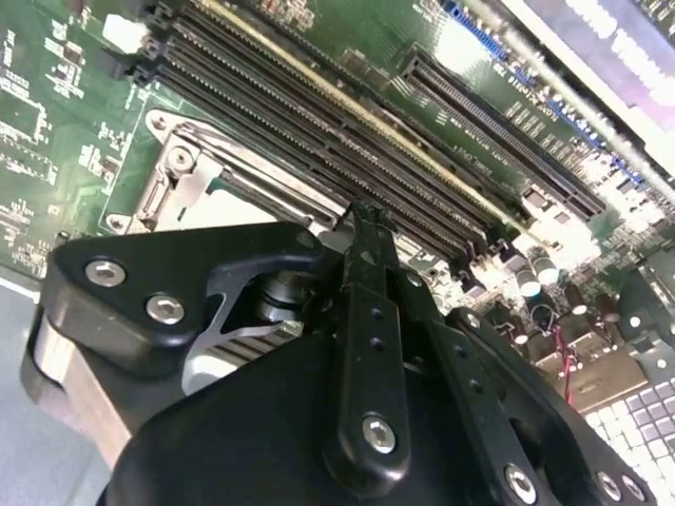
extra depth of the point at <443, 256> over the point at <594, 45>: 4.4 in.
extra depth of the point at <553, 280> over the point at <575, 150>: 1.1 in.
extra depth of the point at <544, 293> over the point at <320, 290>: 3.0 in.
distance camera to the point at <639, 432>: 6.4 in.
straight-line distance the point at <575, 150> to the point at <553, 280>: 2.2 in.
